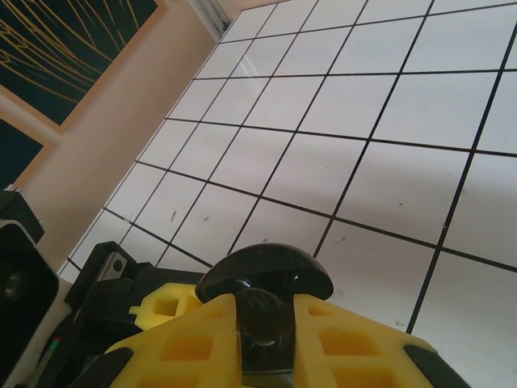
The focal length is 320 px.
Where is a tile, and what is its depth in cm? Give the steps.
Position in the image: (402, 187)
Opposite edges: (357, 172), (452, 199)
Apparent span = √((452 - 357)² + (199 - 172)²) = 99 px
Real span ≈ 9.2 cm
Distance from the camera = focal length × real span / apparent span = 320 × 9.2 / 99 = 29.7 cm
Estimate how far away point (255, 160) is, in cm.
42.7
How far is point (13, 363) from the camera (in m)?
0.099
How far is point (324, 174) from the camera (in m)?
0.360
